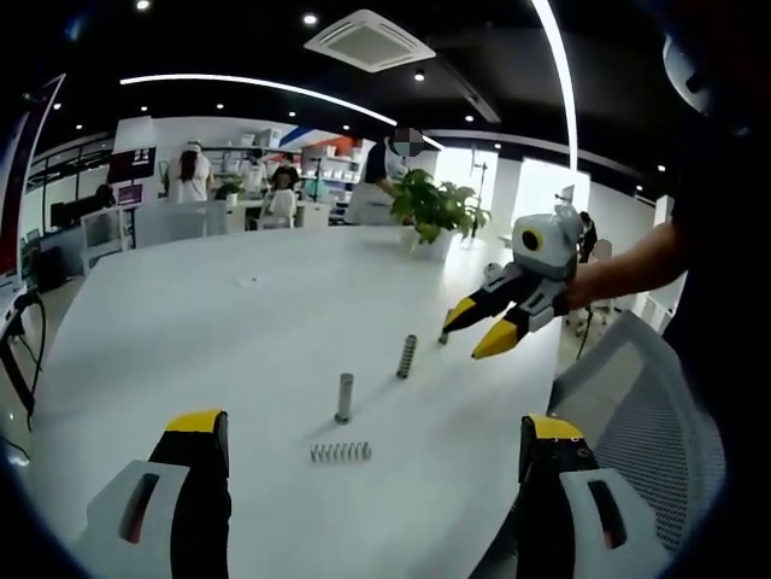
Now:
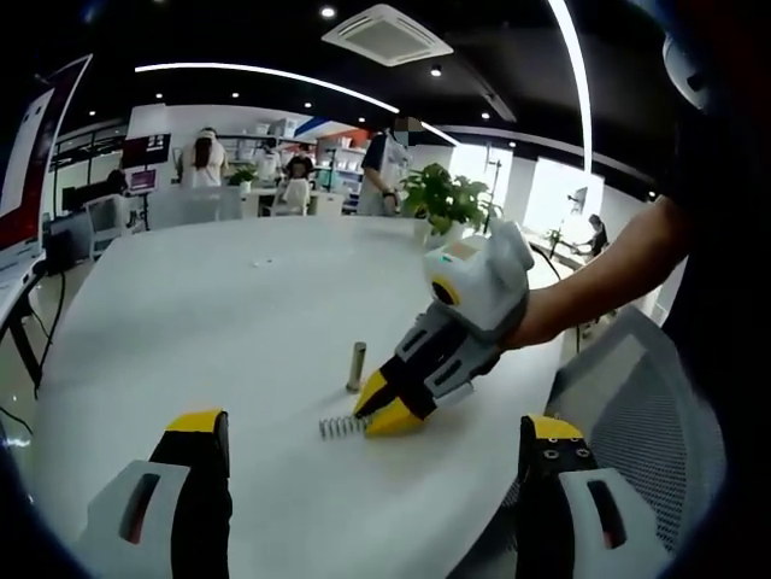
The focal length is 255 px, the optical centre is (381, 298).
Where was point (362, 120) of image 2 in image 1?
[346, 127]
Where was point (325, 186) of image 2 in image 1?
[312, 196]
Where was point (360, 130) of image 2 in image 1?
[345, 138]
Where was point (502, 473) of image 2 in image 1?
[504, 492]
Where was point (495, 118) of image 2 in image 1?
[479, 120]
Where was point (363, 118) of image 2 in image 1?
[347, 126]
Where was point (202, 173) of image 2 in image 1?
[188, 186]
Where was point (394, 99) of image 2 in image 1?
[377, 105]
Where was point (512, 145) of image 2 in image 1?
[497, 146]
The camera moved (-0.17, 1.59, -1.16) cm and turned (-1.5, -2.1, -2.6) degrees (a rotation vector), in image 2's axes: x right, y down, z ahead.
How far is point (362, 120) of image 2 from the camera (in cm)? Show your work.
Match in image 1: (346, 127)
Lens distortion: too large to triangulate
Estimated depth ~ 463.5 cm
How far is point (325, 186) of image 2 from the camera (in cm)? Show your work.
Match in image 1: (312, 196)
Lens distortion: too large to triangulate
Estimated depth ~ 386.0 cm
